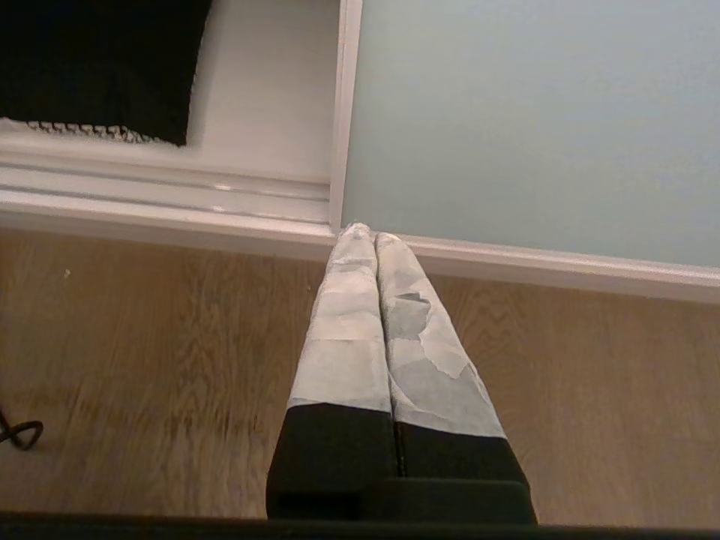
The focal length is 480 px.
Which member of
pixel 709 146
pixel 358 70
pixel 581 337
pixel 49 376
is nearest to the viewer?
pixel 358 70

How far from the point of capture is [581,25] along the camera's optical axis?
42.5cm

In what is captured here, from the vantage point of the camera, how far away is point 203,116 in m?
0.806

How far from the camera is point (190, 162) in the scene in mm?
774

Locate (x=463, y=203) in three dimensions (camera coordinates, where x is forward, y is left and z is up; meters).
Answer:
(0.673, -0.142, 0.091)

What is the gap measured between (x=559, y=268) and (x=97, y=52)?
0.829 meters

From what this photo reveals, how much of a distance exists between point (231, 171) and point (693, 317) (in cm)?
82.2

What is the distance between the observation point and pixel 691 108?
0.516 m

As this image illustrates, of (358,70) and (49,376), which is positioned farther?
(49,376)

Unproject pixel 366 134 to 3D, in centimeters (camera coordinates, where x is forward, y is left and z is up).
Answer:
(54.9, -0.7, 15.4)

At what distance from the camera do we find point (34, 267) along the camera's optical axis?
757mm

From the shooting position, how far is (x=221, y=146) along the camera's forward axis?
0.788m

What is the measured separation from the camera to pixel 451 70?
0.463m

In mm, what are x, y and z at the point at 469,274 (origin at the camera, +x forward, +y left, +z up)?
(835, -186, -7)

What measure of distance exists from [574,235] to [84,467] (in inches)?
31.23

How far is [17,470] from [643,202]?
936mm

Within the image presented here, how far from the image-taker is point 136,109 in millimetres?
719

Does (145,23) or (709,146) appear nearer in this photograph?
(709,146)

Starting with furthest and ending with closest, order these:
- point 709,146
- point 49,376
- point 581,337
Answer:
point 581,337, point 49,376, point 709,146

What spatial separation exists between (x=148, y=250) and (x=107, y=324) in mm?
139

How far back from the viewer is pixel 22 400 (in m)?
0.672

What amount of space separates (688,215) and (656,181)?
0.120 meters

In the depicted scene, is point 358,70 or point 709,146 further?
point 709,146
